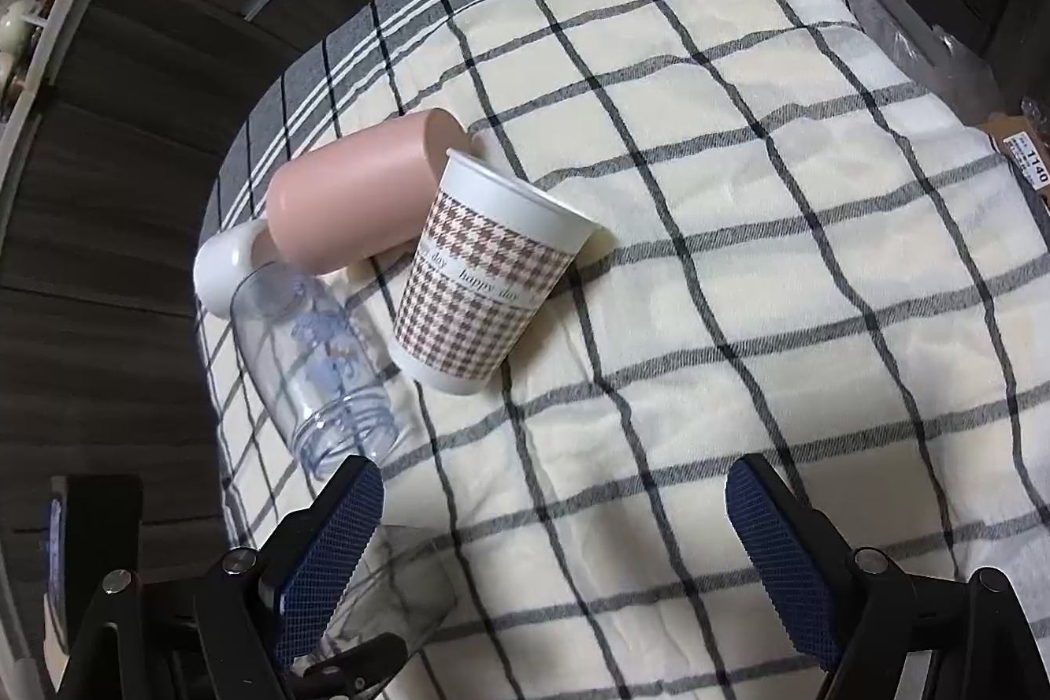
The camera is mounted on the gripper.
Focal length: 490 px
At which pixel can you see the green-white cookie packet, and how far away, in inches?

not in frame

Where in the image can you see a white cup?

<228, 269>

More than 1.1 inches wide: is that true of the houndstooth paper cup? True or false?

true

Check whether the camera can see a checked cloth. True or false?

true

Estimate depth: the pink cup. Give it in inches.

8.7 inches

